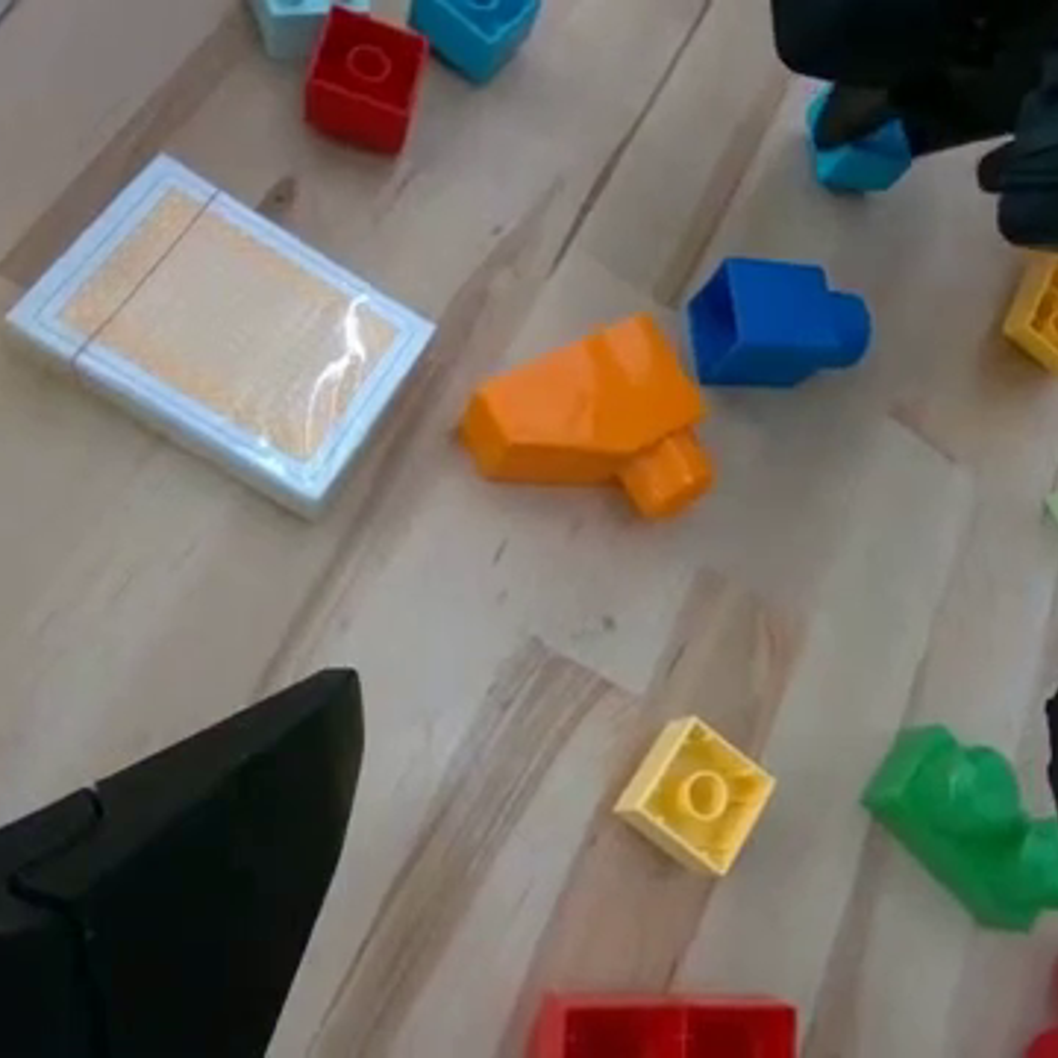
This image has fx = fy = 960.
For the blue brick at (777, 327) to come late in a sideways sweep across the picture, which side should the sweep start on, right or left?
left

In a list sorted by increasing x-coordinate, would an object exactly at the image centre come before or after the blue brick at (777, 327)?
before

